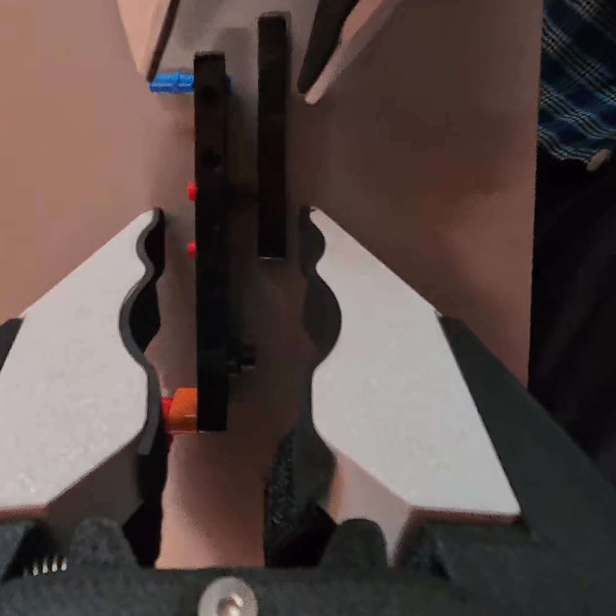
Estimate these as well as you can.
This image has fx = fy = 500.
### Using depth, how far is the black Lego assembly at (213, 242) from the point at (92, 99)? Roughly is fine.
That's roughly 6 cm.

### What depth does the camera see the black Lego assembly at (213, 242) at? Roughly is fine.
Its depth is about 14 cm.

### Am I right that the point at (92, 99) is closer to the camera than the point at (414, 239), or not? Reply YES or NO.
YES

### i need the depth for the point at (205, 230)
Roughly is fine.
It's 14 cm away.

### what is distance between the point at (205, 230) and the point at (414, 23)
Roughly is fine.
Best guess: 9 cm.

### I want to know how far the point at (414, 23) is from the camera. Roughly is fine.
15 cm, roughly.

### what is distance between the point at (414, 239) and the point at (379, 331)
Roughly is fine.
~8 cm

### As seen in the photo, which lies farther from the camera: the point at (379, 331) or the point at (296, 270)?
The point at (296, 270).

